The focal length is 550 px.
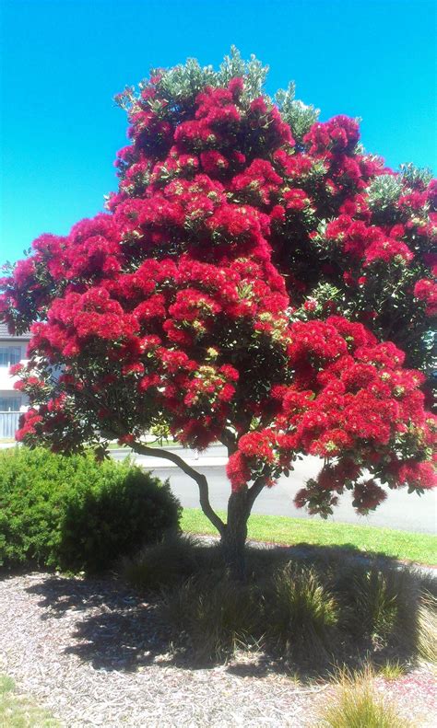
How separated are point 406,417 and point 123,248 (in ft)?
8.35

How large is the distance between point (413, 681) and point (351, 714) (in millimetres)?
1129

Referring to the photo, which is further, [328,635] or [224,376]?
[328,635]

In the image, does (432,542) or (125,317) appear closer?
(125,317)

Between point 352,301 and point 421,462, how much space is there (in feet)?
4.55

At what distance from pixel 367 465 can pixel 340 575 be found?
2331 mm

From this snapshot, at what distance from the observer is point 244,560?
18.6ft

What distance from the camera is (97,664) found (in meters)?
4.13

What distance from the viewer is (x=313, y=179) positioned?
15.7 ft

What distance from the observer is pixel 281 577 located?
4.97 metres

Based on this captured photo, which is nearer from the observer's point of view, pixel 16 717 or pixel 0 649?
pixel 16 717

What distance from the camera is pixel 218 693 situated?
12.3ft

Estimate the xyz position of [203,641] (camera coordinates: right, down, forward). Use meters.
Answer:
(-0.12, 2.19, 4.37)

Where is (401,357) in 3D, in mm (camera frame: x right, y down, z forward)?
(1228, -43, 3715)

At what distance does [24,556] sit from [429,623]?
4.22 metres

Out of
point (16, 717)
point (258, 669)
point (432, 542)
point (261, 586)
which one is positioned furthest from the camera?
point (432, 542)

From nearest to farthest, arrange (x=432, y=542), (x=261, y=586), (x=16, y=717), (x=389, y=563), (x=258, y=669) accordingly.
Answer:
(x=16, y=717) → (x=258, y=669) → (x=261, y=586) → (x=389, y=563) → (x=432, y=542)

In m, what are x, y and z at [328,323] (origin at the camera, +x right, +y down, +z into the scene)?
(0.77, -0.28, 3.85)

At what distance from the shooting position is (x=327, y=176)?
4.94 m

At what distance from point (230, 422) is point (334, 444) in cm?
157

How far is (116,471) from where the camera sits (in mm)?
7102

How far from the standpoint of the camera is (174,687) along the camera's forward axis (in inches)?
151

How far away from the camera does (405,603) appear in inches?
185
